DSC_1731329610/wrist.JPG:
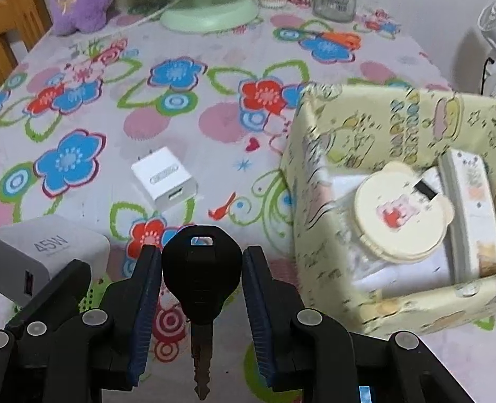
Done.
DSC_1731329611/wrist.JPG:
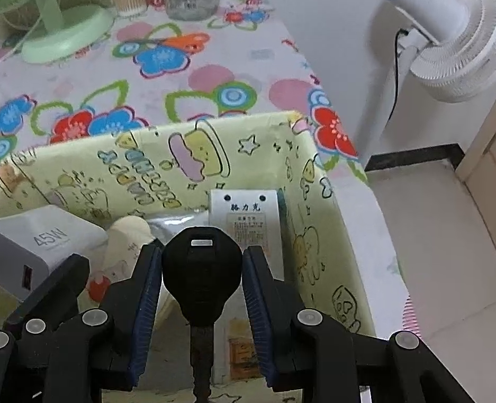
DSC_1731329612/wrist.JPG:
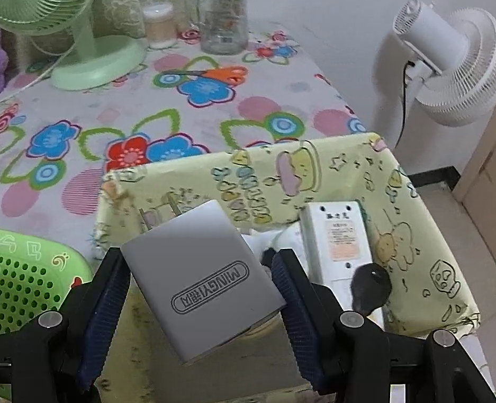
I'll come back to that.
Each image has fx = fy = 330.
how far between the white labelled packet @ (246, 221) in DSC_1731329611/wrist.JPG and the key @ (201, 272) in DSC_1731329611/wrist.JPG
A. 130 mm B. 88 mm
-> B
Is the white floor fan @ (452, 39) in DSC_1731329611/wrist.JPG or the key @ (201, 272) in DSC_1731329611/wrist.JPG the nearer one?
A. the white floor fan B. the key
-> B
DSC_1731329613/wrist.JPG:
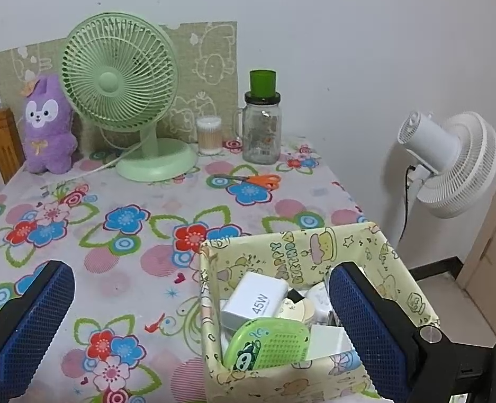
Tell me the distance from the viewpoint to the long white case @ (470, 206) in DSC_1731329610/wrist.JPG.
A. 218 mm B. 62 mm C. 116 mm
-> A
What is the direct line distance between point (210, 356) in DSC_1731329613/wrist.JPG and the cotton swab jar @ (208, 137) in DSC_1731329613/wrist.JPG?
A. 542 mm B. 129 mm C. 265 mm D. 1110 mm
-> A
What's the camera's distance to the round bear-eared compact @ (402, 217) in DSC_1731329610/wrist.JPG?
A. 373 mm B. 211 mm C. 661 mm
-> B
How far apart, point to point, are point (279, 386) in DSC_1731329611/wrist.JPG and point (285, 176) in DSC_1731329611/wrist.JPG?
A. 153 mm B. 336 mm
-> A
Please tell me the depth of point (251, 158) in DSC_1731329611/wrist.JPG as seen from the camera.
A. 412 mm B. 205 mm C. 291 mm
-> B
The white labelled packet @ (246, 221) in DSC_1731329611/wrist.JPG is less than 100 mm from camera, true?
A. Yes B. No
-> B
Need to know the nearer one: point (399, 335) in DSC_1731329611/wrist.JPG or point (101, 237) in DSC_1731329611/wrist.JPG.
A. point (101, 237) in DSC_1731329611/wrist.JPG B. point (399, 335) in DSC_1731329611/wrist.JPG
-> B
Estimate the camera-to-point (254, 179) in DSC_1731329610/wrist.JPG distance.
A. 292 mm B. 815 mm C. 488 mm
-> A
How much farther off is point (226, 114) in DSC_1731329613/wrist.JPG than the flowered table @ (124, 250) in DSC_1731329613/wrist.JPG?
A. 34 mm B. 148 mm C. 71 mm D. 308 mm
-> D
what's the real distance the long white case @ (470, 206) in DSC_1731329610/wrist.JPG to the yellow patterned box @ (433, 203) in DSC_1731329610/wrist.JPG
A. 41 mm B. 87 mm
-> A
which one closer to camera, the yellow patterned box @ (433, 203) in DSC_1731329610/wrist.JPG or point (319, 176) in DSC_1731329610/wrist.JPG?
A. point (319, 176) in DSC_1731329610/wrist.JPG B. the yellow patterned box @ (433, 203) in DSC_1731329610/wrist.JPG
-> A
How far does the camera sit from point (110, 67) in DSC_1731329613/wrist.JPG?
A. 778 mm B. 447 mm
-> B
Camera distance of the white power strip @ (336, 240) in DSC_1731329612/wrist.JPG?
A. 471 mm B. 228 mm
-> B
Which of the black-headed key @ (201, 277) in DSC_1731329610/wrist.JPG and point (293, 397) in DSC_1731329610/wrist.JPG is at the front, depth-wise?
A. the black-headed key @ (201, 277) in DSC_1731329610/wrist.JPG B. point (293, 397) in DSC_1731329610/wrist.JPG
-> A
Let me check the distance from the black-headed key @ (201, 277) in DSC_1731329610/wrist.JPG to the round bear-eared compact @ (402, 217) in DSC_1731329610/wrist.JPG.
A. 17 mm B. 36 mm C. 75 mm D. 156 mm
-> D
